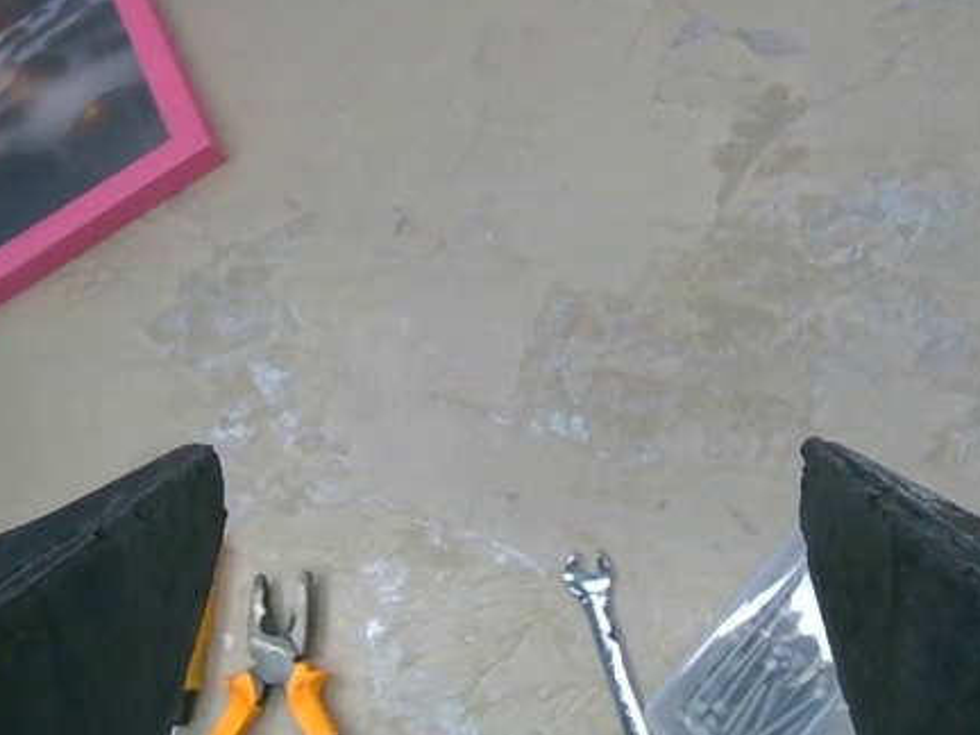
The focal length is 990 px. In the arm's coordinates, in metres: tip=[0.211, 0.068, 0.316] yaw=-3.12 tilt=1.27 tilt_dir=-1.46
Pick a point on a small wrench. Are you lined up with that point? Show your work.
Small wrench: at (590, 586)
Spot straight below the gripper: (710, 646)
Gap right in the picture ≈ -0.053 m
Gap up in the picture ≈ 0.030 m
Picture right, in the arm's axes = (cos(yaw), sin(yaw)) = (cos(-3.12), sin(-3.12)) = (-1.000, -0.022)
Picture up, in the arm's axes = (-sin(yaw), cos(yaw)) = (0.022, -1.000)
Move = gap right × picture right + gap up × picture up = -0.053 × (-1.000, -0.022) + 0.030 × (0.022, -1.000) = (0.054, -0.029) m
New position = tip + move = (0.211, 0.068) + (0.054, -0.029) = (0.265, 0.039) m
Length of the move = √(0.054² + (-0.029)²) = 0.061 m
Lined up (within 0.02 m)? 0.061 ≥ 0.02, so no
